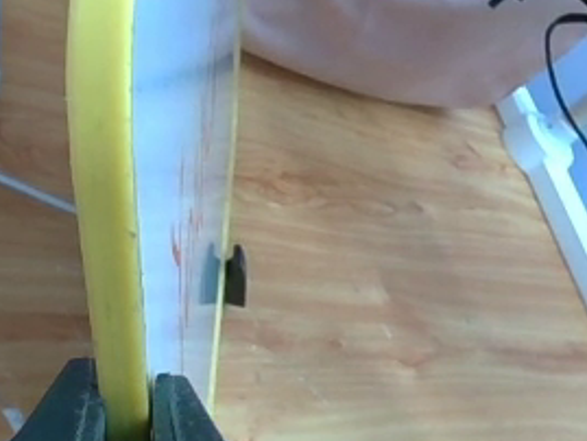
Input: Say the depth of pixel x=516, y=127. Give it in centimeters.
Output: 84.7 centimeters
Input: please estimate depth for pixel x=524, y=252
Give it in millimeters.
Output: 744 millimeters
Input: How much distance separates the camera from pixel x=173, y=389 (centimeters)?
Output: 12.8 centimeters
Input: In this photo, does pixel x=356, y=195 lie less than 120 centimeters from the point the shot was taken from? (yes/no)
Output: yes
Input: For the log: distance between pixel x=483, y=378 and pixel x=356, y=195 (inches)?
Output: 5.4 inches
